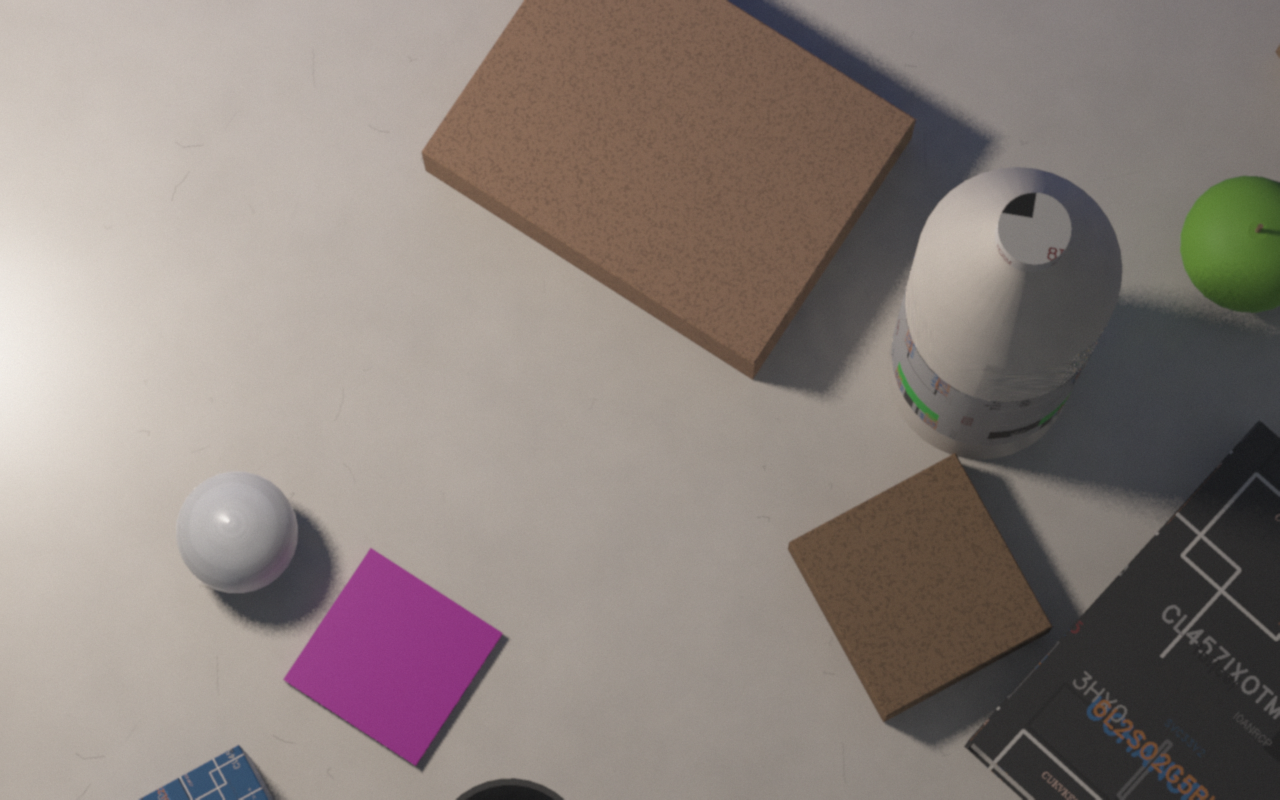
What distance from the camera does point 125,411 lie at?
212.9 cm

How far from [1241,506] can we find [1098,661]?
0.326 ft

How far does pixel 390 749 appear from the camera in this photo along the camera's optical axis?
2097mm

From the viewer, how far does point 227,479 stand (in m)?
2.077

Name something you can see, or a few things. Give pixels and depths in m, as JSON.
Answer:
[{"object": "ball", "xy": [236, 532], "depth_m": 2.062}, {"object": "box", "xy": [919, 587], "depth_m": 2.088}]

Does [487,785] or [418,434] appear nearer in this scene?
[487,785]

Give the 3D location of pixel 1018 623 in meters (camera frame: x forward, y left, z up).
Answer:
(2.085, -0.176, -0.104)

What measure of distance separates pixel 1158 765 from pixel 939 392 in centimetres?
21.1

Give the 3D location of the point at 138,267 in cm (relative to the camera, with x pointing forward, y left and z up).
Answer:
(214.2, 24.0, 6.3)

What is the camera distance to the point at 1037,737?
2.067m

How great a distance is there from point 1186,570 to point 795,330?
0.219 meters

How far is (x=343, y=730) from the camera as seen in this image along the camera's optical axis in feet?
6.898

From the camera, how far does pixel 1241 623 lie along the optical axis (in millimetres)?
2076

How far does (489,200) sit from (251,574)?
0.211 meters

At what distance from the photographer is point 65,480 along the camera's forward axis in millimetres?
2124

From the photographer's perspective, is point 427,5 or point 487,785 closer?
point 487,785

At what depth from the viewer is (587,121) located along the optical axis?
211.1 cm

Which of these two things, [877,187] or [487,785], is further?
[877,187]
